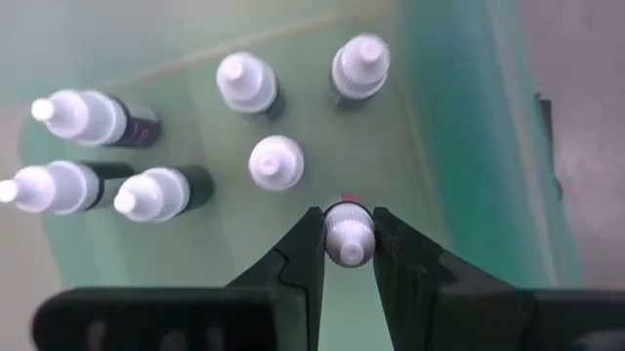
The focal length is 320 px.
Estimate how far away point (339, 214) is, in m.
0.094
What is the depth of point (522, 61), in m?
0.128
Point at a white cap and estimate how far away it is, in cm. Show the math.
Location: (276, 157)
Opposite edges: (248, 163), (304, 163)
Apparent span = 304 − 248 = 56 px
Real span ≈ 1.7 cm
Distance = focal length × real span ÷ apparent span = 320 × 1.7 ÷ 56 = 9.7 cm
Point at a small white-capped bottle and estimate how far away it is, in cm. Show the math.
Location: (168, 190)
Opposite edges: (152, 167), (173, 217)
Apparent span = √((173 − 152)² + (217 − 167)²) = 54 px
Real span ≈ 1.7 cm
Distance = focal length × real span ÷ apparent span = 320 × 1.7 ÷ 54 = 10.1 cm
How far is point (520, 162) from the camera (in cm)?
13.0
